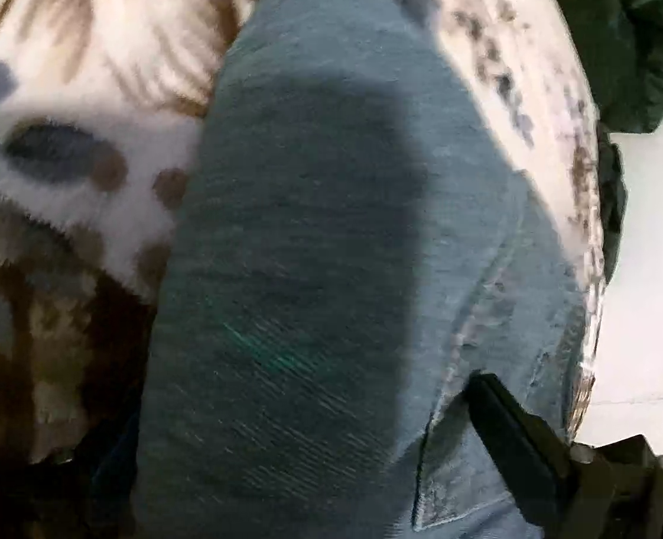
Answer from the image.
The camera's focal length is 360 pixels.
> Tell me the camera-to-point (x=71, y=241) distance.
Somewhere near 7.5 centimeters.
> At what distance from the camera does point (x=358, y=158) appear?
About 9.0 centimeters from the camera.
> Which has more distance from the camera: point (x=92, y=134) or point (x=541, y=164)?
Point (x=541, y=164) lies farther out.
